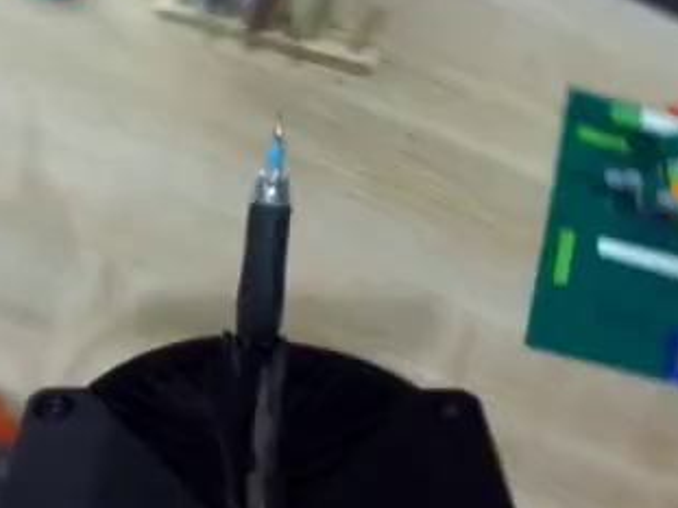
Q1. depth of the point at (x=5, y=330)
(A) 40.5 centimetres (B) 20.8 centimetres
A1. (A)

Q2. I'd like the distance from the camera to the point at (x=358, y=92).
(A) 162.5 centimetres (B) 47.5 centimetres (C) 87.9 centimetres
A2. (B)

Q3. How far off is the point at (x=49, y=20) from whoever took this picture?
(A) 43.1 centimetres (B) 26.8 centimetres (C) 112.0 centimetres (D) 69.5 centimetres
A3. (A)

Q4. Range to the point at (x=365, y=190)?
(A) 26.0 centimetres (B) 46.9 centimetres (C) 14.4 centimetres
A4. (B)

Q5. Give me the depth of the point at (x=596, y=219).
(A) 9.7 centimetres (B) 50.2 centimetres (C) 16.7 centimetres (D) 29.0 centimetres
A5. (B)

